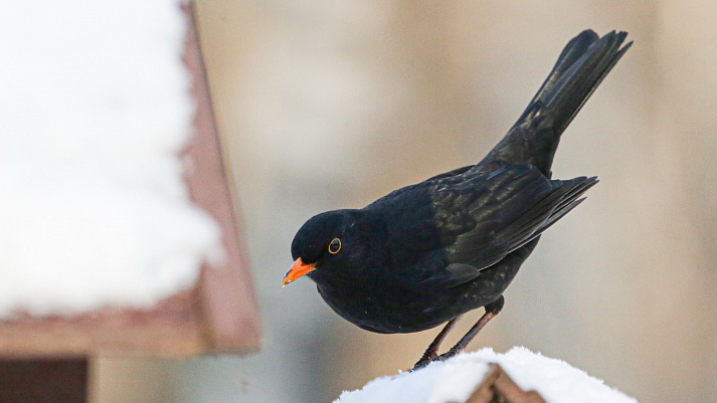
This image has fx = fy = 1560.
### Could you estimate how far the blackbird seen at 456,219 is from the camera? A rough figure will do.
82 centimeters

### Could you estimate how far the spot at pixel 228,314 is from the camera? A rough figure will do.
46 centimeters

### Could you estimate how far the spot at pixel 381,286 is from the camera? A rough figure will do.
79 centimeters

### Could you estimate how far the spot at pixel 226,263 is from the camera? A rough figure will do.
47 centimeters

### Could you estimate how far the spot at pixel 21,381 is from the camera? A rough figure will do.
48 centimeters

